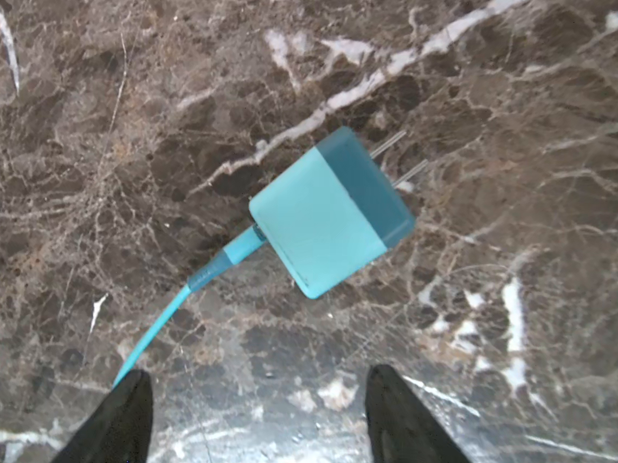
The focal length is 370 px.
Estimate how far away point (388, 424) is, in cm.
7.9
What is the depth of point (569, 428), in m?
0.135
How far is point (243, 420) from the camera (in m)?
0.155
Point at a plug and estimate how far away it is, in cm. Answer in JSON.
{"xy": [331, 213], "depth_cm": 12.3}
